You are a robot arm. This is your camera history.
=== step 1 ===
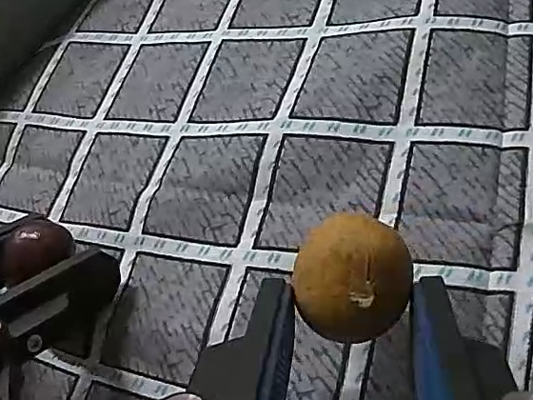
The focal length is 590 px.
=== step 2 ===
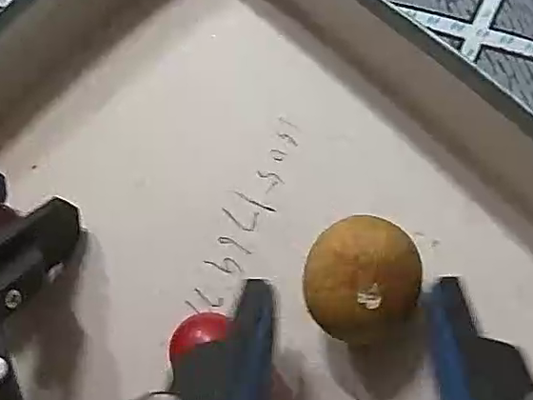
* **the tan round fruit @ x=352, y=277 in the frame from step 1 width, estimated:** 1 inch.
